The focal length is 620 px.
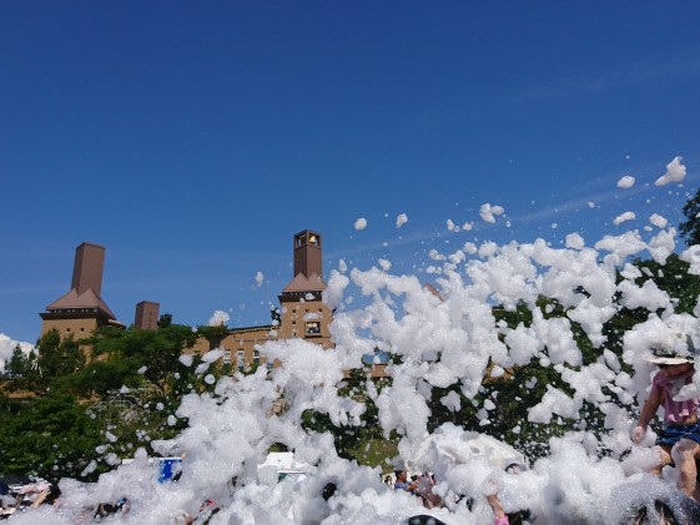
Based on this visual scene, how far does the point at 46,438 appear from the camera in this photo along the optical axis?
30576mm

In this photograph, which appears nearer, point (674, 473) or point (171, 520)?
point (674, 473)

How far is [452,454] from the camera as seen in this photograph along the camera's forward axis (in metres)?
5.35

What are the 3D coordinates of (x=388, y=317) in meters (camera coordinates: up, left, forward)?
(-0.58, -0.40, 6.46)

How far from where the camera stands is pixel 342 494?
17.0ft

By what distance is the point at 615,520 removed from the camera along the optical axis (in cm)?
336

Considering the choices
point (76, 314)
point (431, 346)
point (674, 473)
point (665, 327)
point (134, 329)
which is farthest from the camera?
point (76, 314)

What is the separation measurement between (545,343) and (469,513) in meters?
2.67

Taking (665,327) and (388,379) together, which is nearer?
(665,327)

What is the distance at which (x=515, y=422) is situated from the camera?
16.2 m

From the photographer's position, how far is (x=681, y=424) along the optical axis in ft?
13.8

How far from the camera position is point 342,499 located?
502 cm

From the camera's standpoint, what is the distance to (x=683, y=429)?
4.16 metres

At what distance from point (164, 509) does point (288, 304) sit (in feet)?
7.66

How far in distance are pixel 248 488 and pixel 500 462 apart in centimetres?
267

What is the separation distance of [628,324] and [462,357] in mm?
4908

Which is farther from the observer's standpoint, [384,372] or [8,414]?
[8,414]

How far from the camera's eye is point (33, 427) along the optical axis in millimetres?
31729

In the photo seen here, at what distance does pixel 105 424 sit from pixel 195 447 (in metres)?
30.8

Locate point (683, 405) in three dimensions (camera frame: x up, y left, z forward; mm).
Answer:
(-997, -2312, 4288)

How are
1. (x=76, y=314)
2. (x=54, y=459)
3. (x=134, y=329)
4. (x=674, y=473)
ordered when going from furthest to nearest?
(x=76, y=314)
(x=134, y=329)
(x=54, y=459)
(x=674, y=473)

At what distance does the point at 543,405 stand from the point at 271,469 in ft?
10.4

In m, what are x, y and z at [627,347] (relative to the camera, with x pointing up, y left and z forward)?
(-0.73, -2.38, 5.31)
